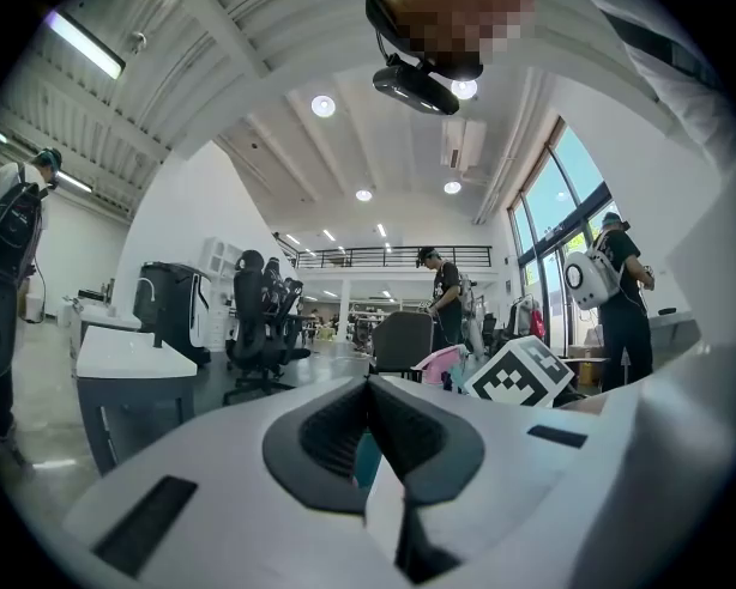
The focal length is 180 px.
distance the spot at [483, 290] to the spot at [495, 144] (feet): 15.1
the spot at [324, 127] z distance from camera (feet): 13.2
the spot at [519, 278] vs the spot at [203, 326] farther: spot at [519, 278]
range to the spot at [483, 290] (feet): 19.0
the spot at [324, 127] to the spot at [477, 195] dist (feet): 17.7
